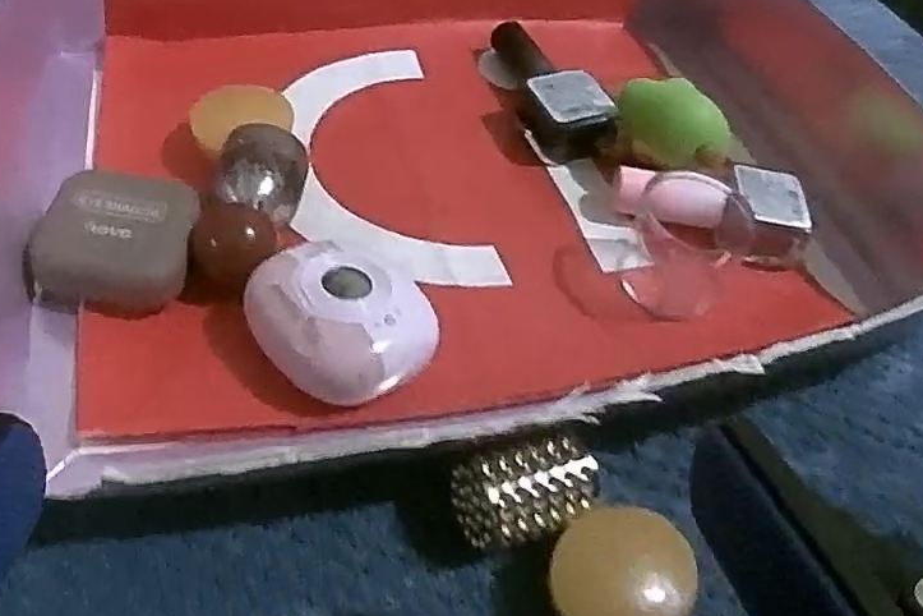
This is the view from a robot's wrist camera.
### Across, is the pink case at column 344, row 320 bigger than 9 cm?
No.

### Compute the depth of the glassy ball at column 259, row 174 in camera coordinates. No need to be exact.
25 cm.

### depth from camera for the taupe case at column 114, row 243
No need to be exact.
22 cm.

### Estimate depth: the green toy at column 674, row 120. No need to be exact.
27 cm.

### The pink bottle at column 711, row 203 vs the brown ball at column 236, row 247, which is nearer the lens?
The brown ball.

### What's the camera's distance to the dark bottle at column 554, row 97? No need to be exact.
30 cm.

